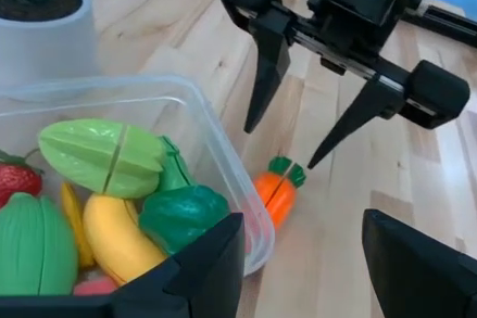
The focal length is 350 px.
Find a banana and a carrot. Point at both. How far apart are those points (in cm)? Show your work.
Banana: at (127, 254), depth ≈ 21.0 cm
Carrot: at (277, 185), depth ≈ 27.2 cm
Offset in the image plane ≈ 9.9 cm
Depth offset = 27.2 − 21.0 = 6.2 cm
Straight-line distance = √(offset in the image plane² + depth offset²) = √(9.9² + 6.2²) = 11.7 cm
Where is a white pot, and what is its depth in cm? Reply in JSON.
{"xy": [30, 52], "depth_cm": 27.1}
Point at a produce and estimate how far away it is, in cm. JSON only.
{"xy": [23, 264], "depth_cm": 17.7}
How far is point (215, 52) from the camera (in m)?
0.43
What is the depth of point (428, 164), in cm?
39.8
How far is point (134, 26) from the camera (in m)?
0.41
